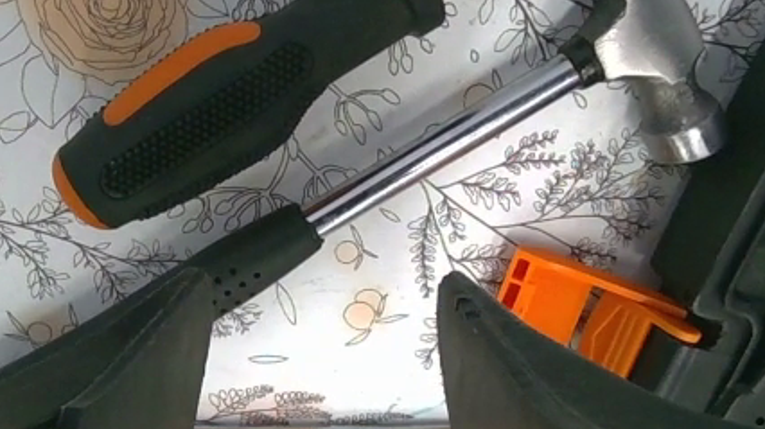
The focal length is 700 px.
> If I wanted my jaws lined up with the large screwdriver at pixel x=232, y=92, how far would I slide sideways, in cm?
left 1.8 centimetres
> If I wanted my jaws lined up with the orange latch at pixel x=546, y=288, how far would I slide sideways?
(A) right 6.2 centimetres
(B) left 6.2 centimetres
(A)
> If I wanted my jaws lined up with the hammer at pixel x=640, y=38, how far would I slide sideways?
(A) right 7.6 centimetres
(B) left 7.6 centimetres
(A)
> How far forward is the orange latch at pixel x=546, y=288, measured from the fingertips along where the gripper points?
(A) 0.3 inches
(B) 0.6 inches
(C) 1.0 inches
(C)
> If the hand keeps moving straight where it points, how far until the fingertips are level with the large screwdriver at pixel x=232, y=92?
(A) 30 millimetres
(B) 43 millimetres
(A)
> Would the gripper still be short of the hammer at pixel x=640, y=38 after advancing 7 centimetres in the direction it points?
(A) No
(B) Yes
(A)
